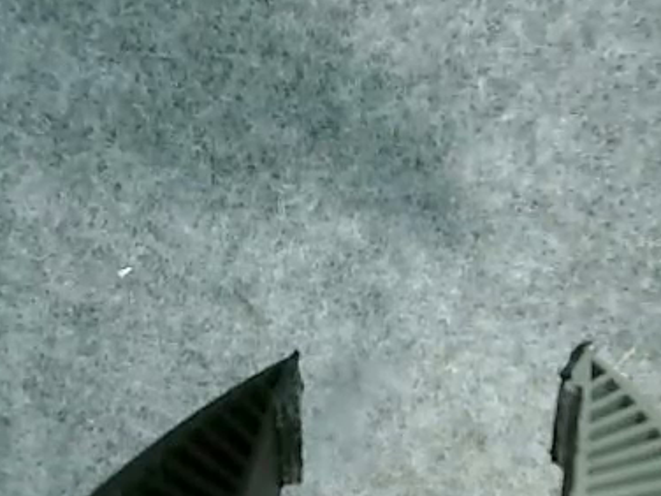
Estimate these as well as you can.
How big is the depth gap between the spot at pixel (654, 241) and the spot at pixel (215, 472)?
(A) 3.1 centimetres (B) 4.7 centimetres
B

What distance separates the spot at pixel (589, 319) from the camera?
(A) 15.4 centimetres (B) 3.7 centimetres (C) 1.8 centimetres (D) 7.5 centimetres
A

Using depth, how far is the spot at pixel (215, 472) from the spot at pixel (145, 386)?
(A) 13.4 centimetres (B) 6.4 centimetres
B

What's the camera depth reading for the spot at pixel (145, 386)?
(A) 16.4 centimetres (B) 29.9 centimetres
A

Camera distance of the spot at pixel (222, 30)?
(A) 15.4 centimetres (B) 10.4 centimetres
A

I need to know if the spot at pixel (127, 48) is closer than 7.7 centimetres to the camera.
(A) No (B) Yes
A

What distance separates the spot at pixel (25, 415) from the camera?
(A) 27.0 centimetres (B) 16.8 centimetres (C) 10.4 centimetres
B

